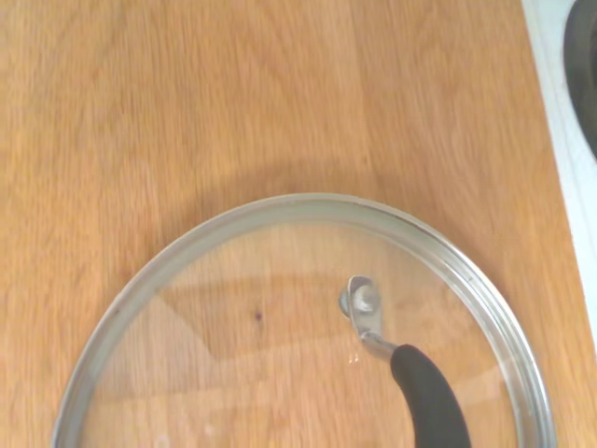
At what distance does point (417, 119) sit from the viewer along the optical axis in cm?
24.4

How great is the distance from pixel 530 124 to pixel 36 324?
0.760ft

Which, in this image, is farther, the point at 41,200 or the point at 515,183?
the point at 515,183

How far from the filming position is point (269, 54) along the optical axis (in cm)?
22.3

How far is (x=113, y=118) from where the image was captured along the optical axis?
206 mm

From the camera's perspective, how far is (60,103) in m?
0.202

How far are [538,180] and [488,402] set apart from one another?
4.23 inches

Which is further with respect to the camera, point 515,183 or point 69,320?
point 515,183

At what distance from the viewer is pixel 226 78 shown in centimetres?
21.9

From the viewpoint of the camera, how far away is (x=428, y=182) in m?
0.241

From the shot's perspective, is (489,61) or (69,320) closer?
(69,320)

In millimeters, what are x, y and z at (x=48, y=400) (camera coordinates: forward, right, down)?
(182, -83, 56)

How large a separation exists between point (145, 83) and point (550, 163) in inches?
7.51

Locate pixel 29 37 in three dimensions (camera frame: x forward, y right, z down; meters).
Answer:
(0.204, -0.100, -0.068)

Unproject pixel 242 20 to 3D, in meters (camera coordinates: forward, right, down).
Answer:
(0.225, -0.026, -0.083)

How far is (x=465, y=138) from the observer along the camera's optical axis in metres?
0.253

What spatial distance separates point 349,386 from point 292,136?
0.327 feet

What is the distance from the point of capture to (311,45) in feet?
0.754

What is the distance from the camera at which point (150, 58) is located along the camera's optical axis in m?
0.214

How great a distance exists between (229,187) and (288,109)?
0.039 metres
